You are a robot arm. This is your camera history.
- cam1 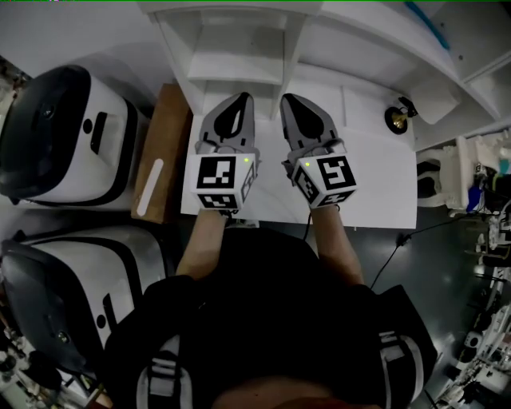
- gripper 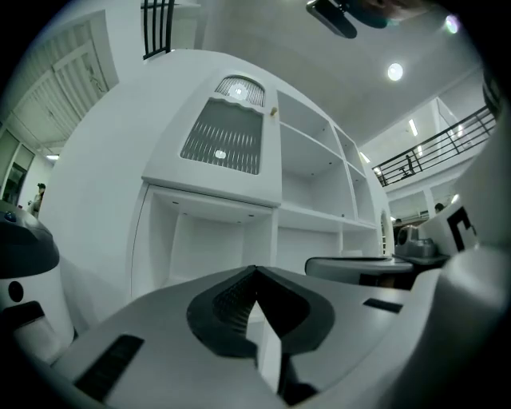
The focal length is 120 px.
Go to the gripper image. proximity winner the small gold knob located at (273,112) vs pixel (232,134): pixel (232,134)
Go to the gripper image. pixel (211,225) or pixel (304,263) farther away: pixel (304,263)
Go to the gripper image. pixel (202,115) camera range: 264 mm
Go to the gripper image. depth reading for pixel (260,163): 283 mm
